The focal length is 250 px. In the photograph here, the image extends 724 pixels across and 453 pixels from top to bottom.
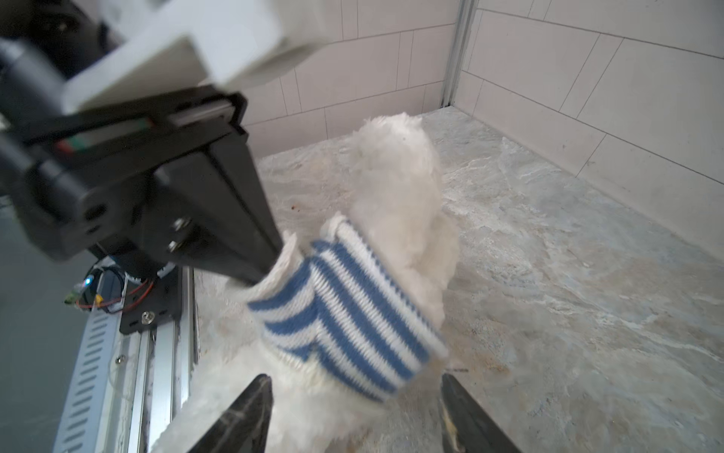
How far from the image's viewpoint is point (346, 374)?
0.14m

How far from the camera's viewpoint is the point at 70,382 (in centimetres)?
29.7

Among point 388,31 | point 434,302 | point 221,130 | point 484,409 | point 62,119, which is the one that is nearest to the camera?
point 62,119

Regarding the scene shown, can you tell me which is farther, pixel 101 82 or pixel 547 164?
pixel 547 164

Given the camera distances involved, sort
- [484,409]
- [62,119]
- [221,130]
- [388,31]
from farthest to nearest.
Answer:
[388,31] → [484,409] → [221,130] → [62,119]

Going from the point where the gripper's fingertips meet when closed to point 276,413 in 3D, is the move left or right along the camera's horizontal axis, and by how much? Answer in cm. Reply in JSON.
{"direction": "left", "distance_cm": 3.8}

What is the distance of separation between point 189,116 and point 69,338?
0.40 meters

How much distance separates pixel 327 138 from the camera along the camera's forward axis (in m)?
0.71

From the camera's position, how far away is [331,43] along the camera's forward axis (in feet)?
1.89

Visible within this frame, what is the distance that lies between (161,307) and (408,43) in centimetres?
74.4

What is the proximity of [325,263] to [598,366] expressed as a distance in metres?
0.35

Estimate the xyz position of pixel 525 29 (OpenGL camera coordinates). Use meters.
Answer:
(0.372, 0.423, -0.537)

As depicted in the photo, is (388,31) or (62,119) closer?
(62,119)

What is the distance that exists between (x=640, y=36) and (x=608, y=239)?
298mm

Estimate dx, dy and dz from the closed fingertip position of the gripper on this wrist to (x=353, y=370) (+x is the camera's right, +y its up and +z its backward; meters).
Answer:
(0.004, -0.013, -0.042)

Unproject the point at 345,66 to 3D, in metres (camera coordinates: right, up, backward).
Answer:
(-0.009, 0.402, -0.616)

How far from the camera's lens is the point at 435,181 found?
17.6 centimetres

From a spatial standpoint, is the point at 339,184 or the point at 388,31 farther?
the point at 388,31

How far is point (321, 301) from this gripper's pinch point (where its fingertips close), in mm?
46

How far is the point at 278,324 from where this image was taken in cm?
13.4

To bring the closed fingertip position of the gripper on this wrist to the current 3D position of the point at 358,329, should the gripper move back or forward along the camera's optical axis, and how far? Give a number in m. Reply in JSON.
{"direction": "forward", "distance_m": 0.039}

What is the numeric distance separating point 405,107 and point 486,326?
636mm

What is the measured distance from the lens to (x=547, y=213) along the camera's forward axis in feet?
1.45

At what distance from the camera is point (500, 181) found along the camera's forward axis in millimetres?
501

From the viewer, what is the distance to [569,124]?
1.688 ft

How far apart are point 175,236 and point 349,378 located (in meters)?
0.11

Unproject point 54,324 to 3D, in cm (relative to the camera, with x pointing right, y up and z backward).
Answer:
(-40.0, -10.1, -34.4)
